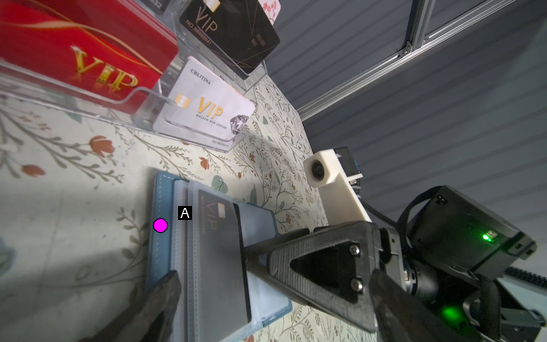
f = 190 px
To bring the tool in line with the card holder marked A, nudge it left.
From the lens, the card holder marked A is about 4.5 inches away.
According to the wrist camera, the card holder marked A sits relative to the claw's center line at 0.4 inches up.
